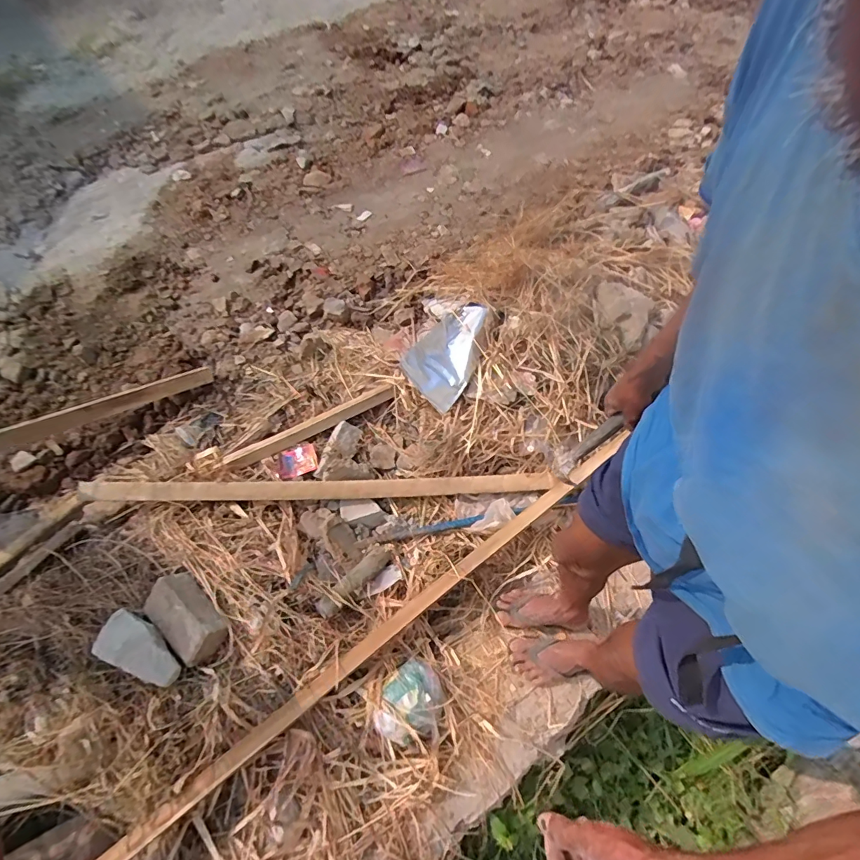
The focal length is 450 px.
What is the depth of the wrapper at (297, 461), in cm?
142.2
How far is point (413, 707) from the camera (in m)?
1.028
